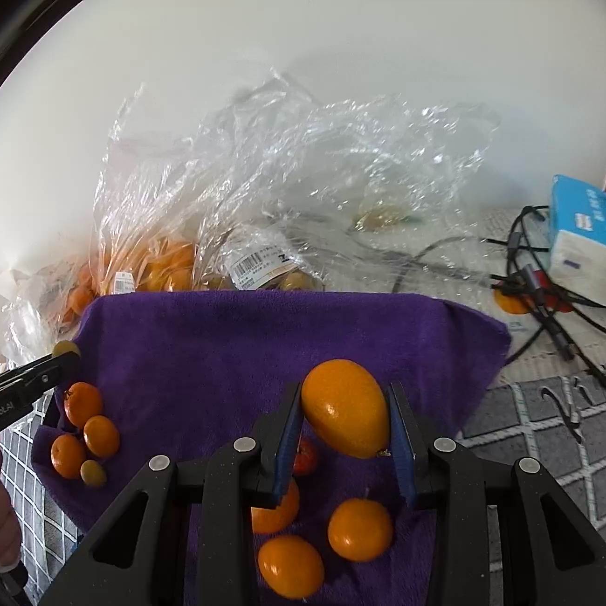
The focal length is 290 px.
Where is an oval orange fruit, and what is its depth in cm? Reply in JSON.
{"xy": [345, 407], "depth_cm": 9.9}
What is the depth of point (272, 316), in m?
0.19
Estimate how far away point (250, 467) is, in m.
0.07
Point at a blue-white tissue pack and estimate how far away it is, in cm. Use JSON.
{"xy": [581, 243], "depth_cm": 16.2}
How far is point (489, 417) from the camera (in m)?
0.15
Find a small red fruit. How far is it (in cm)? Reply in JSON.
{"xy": [306, 459], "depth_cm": 13.4}
